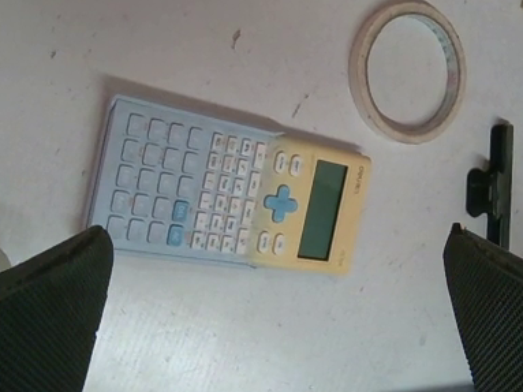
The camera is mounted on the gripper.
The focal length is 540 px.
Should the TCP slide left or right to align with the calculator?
left

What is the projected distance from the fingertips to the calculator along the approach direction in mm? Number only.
95

